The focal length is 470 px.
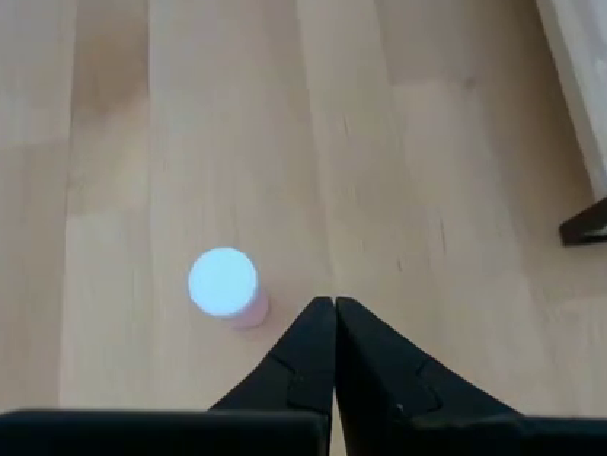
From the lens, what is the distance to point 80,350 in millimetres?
231

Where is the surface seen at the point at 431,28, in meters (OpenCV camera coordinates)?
(0.076, -0.118, 0.283)

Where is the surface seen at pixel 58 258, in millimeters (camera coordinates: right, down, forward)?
(-131, 16, 247)

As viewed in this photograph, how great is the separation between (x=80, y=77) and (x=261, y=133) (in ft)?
0.391

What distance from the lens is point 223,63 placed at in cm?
28.2

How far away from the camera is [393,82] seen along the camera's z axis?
0.273 m

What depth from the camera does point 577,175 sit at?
0.820ft

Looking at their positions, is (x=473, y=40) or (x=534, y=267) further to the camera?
(x=473, y=40)

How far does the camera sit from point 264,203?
0.252 meters

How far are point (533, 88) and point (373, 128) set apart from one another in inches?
3.67

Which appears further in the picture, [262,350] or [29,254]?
[29,254]

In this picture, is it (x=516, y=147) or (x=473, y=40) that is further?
(x=473, y=40)

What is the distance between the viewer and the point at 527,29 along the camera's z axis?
0.919ft

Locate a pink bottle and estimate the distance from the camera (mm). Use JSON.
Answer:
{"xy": [221, 287], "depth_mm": 176}

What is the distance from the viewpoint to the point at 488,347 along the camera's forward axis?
8.82 inches

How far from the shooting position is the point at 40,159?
26.6 cm

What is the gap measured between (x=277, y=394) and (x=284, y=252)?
181 mm

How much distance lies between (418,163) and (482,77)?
0.066 m
